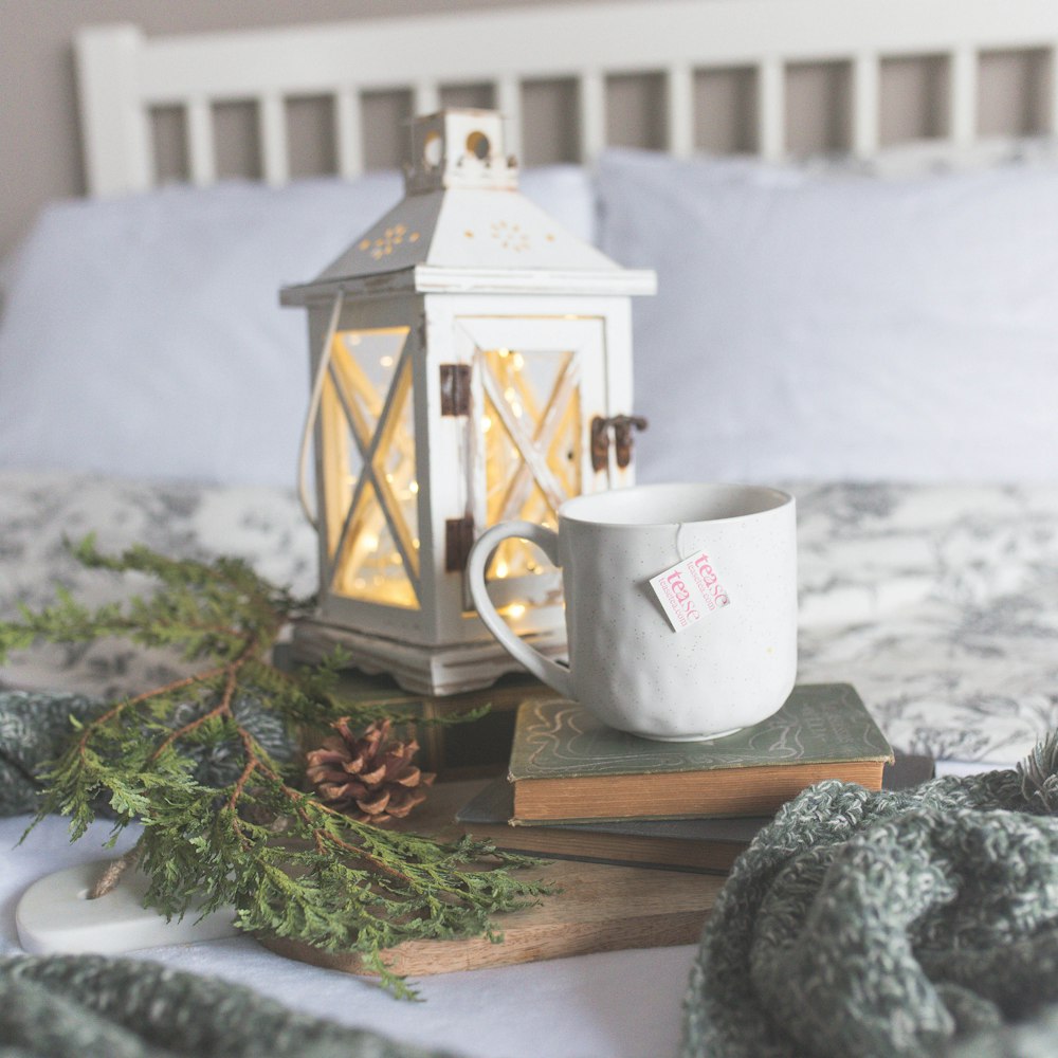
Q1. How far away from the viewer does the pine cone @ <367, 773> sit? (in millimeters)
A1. 699 mm

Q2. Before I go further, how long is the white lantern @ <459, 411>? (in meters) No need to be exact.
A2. 0.26 m

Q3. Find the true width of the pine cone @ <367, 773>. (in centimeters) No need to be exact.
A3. 5 cm

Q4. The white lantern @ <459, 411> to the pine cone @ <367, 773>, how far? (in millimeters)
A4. 163 mm

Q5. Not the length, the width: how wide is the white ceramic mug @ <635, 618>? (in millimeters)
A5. 96 mm

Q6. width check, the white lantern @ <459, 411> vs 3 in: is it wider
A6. yep

